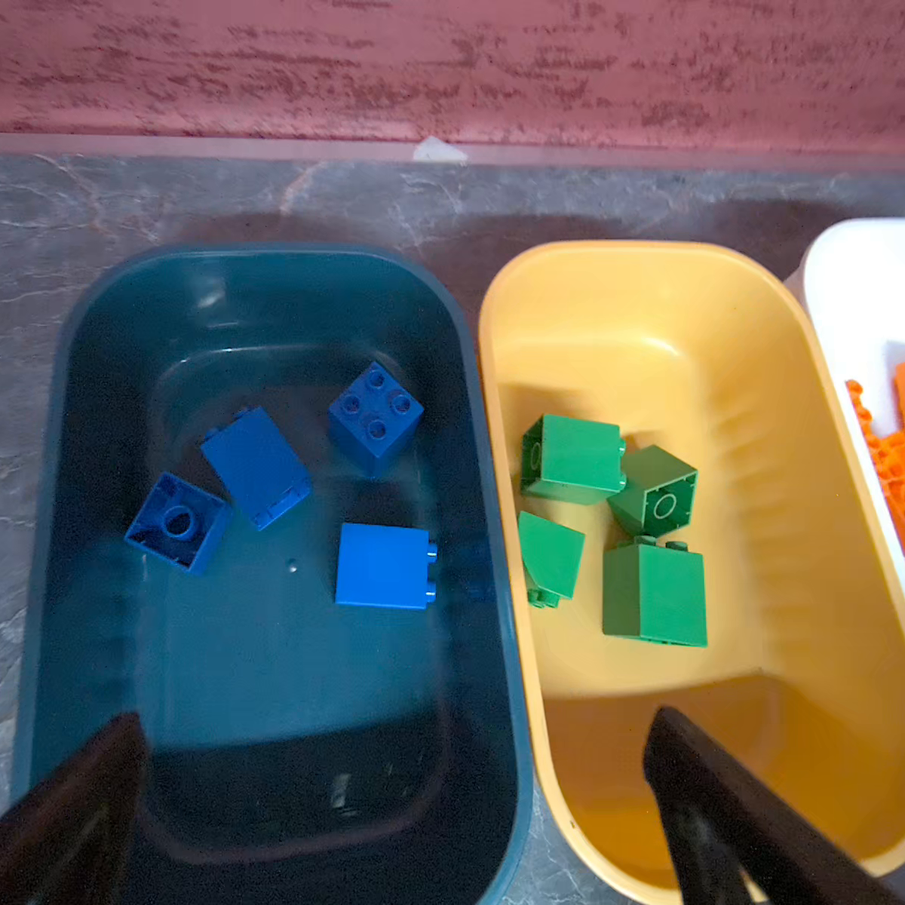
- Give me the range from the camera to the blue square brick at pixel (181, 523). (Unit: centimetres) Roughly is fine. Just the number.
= 23
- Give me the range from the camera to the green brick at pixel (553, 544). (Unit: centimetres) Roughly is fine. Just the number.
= 23
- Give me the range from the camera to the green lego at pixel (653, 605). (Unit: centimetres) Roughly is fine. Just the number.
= 23
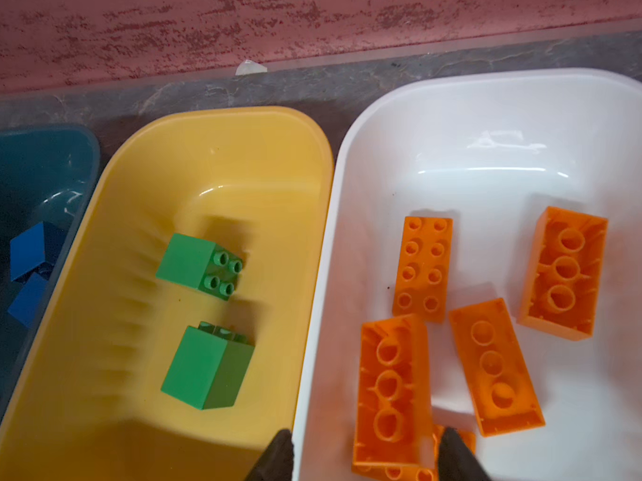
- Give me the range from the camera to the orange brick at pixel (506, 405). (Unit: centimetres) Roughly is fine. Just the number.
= 17
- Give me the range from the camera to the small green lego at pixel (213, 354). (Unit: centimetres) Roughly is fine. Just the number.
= 19
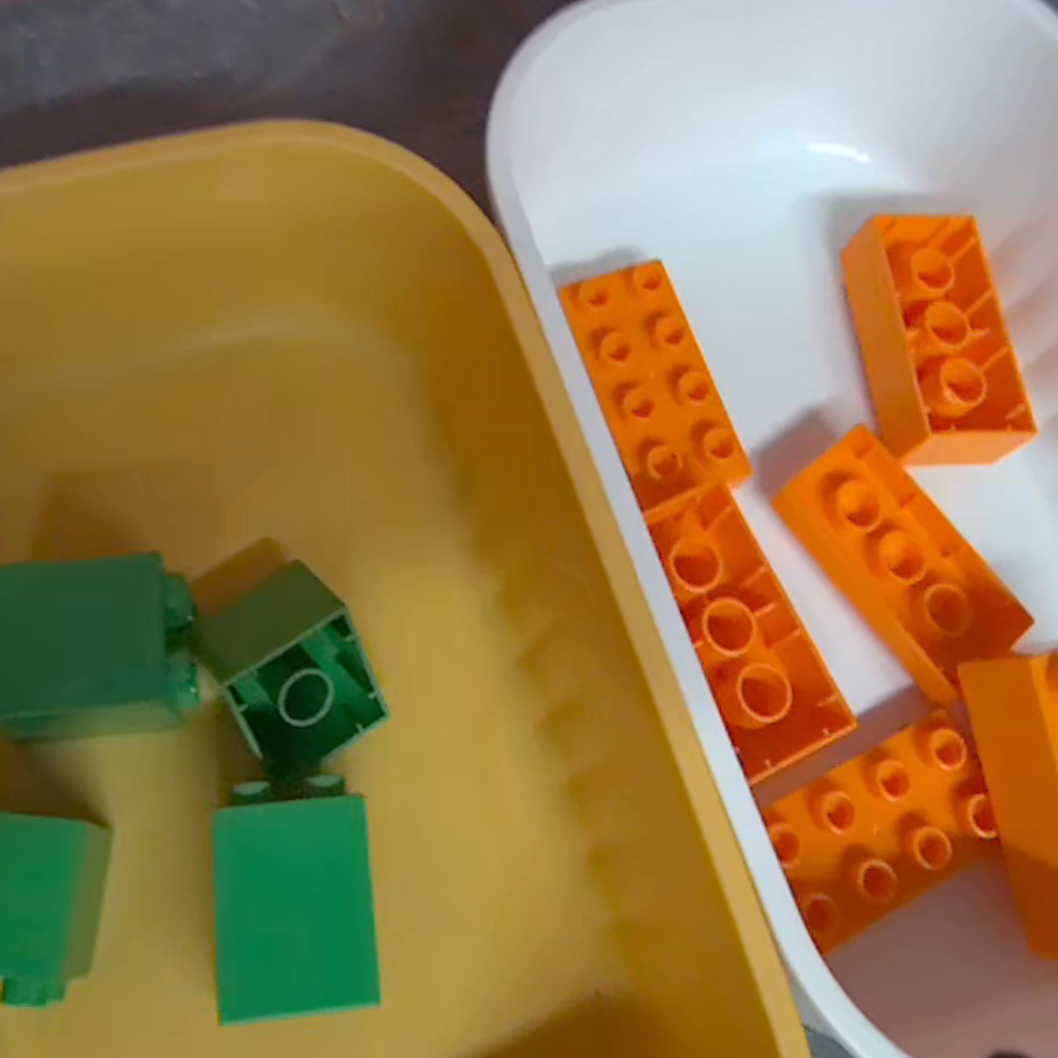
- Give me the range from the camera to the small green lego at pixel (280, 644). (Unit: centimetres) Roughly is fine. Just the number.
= 24
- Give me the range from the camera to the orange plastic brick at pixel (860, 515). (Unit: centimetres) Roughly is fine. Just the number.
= 29
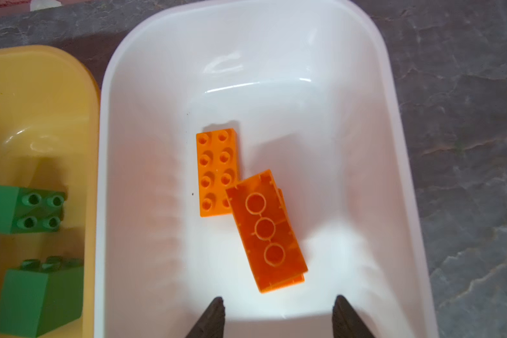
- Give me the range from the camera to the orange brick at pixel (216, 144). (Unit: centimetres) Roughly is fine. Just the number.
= 17
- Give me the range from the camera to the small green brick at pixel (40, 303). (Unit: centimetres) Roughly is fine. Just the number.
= 14
